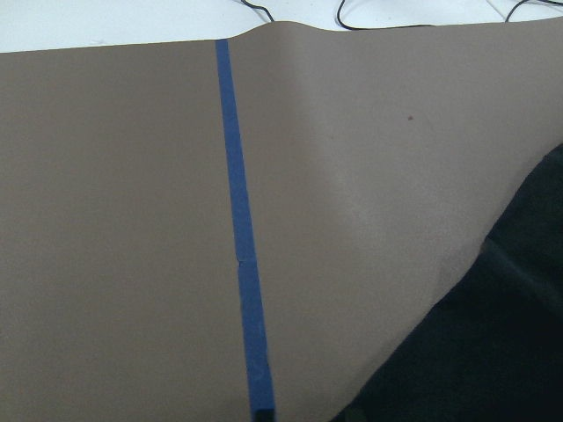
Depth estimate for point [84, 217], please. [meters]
Estimated at 0.22 m.
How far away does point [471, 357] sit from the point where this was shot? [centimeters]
Depth: 18 cm.
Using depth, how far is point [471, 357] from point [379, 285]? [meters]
Best guess: 0.05 m.
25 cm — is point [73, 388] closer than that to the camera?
yes
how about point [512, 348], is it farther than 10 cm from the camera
yes
